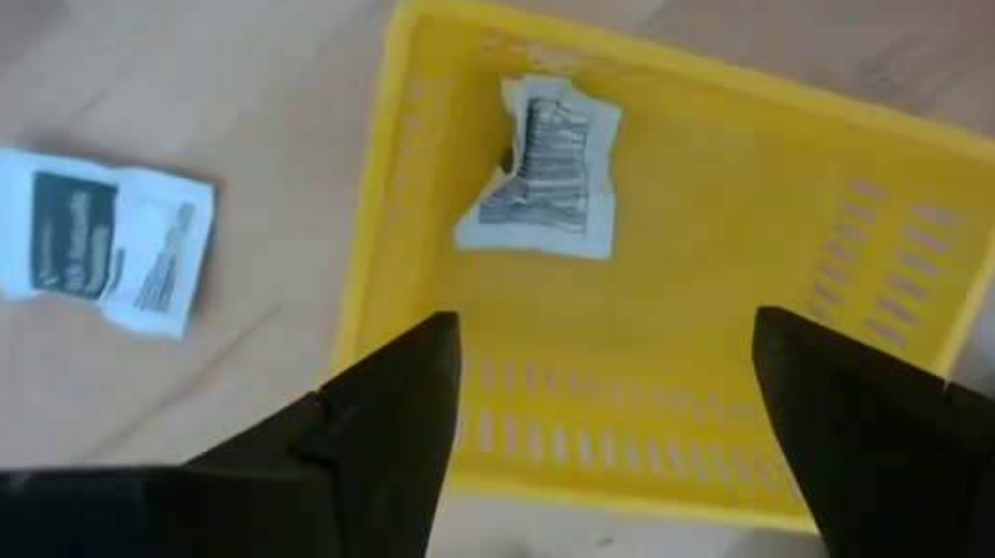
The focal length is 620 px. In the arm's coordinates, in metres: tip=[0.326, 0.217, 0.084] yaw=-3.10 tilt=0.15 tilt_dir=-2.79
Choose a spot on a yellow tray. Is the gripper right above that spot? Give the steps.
Yellow tray: at (813, 204)
Spot straight below the gripper: (547, 215)
Gap right in the image ≈ 0.087 m
Gap up in the image ≈ -0.003 m
Image right, in the arm's axes = (cos(yaw), sin(yaw)) = (cos(-3.10), sin(-3.10)) = (-0.999, -0.042)
Image up, in the arm's axes = (-sin(yaw), cos(yaw)) = (0.042, -0.999)
Move = gap right × image right + gap up × image up = 0.087 × (-0.999, -0.042) + (-0.003) × (0.042, -0.999) = (-0.087, -0.001) m
Goal = tip + move = (0.326, 0.217) + (-0.087, -0.001) = (0.239, 0.216) m
Length of the move = √((-0.087)² + (-0.001)²) = 0.087 m
Lined up (within 0.02 m)? 0.087 ≥ 0.02, so no
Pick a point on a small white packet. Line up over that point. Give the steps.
Small white packet: at (95, 228)
Spot straight below the gripper: (547, 215)
Gap right in the image ≈ -0.127 m
Gap up in the image ≈ -0.001 m
Image right, in the arm's axes = (cos(yaw), sin(yaw)) = (cos(-3.10), sin(-3.10)) = (-0.999, -0.042)
Image up, in the arm's axes = (-sin(yaw), cos(yaw)) = (0.042, -0.999)
Move = gap right × image right + gap up × image up = -0.127 × (-0.999, -0.042) + (-0.001) × (0.042, -0.999) = (0.127, 0.006) m
Goal = tip + move = (0.326, 0.217) + (0.127, 0.006) = (0.453, 0.223) m
Length of the move = √(0.127² + 0.006²) = 0.127 m
Already lined up (within 0.02 m)? 0.127 ≥ 0.02, so no
